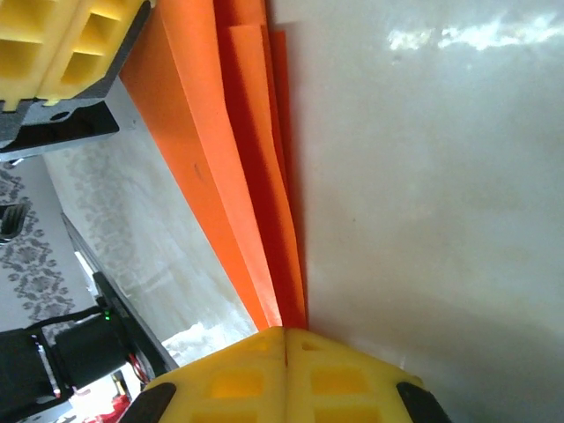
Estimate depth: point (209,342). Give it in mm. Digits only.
169
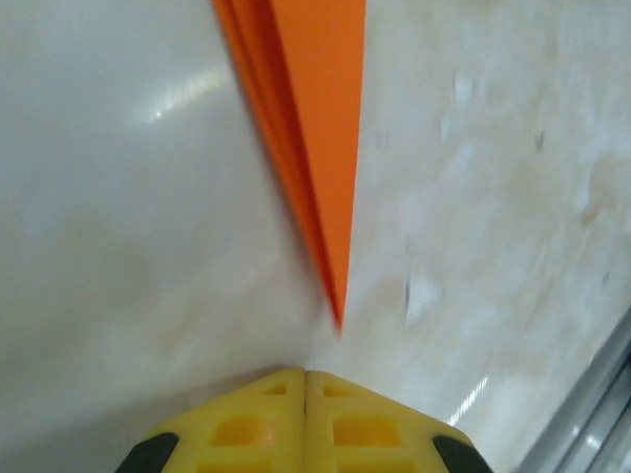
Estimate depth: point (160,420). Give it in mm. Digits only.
77
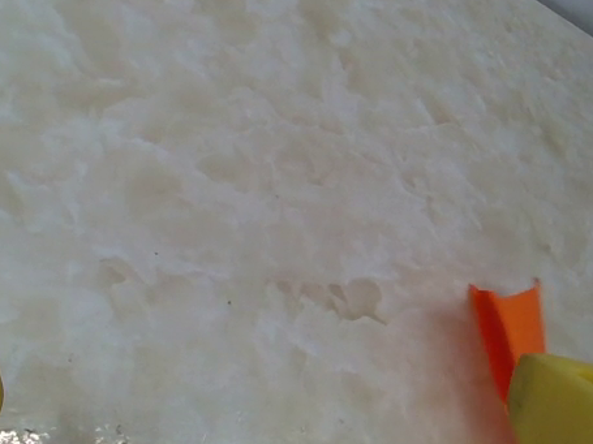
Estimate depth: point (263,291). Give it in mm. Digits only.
282
